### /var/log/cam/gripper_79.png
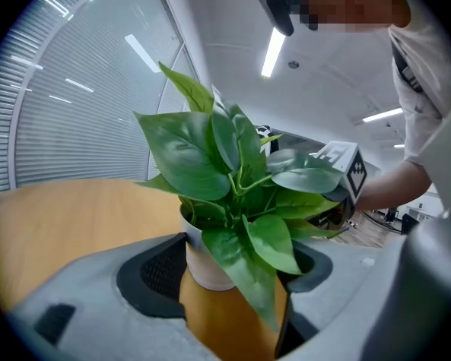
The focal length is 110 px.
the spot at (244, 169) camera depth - 8.8cm
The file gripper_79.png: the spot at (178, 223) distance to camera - 25.8cm
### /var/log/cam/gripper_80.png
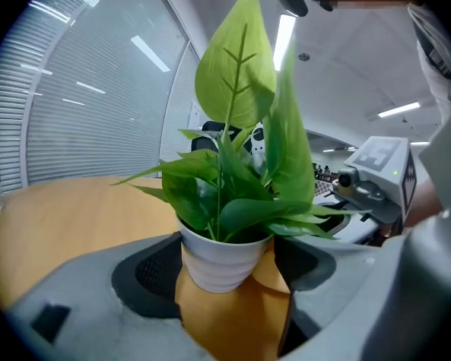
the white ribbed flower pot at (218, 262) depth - 6.9cm
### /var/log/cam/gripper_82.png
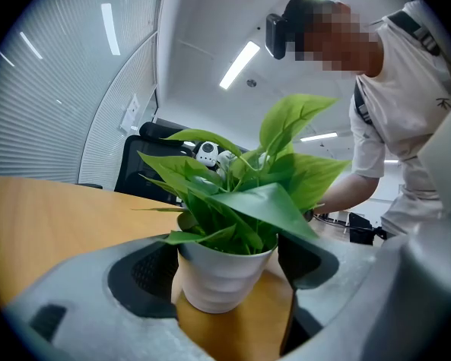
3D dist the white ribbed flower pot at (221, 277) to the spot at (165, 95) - 365.5cm
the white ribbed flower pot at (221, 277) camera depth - 8.4cm
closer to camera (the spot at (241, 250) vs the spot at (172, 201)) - the spot at (241, 250)
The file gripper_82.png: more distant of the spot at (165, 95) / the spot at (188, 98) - the spot at (188, 98)
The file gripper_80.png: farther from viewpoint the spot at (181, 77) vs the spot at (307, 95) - the spot at (307, 95)
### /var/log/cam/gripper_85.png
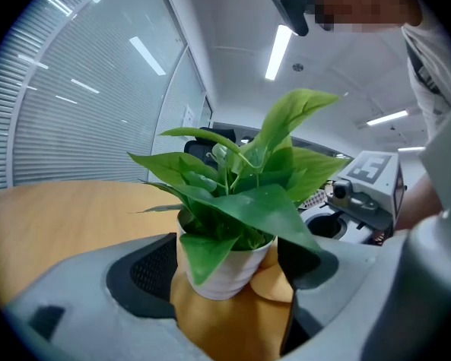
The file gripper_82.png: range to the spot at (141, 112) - 156.4cm
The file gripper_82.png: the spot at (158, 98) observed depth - 208.5cm
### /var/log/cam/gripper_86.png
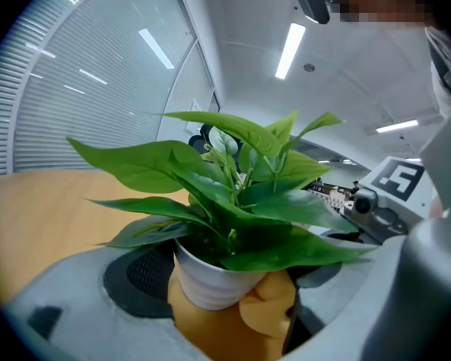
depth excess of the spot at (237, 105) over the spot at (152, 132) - 194.2cm
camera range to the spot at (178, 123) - 136.4cm
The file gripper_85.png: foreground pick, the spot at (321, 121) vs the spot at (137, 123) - the spot at (137, 123)
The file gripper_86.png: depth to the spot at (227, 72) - 222.6cm
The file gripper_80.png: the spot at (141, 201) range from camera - 30.0cm
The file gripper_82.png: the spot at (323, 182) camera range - 8.3cm
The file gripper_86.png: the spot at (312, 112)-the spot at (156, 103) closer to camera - the spot at (156, 103)
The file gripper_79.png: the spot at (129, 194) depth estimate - 34.6cm
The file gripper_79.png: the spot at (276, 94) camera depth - 263.0cm
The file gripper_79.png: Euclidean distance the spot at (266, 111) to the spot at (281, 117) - 45.7cm
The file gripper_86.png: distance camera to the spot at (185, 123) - 151.1cm
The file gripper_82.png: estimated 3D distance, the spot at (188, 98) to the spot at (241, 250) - 379.6cm
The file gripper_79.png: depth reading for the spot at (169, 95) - 114.6cm
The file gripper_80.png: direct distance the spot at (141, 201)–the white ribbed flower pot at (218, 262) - 33.9cm
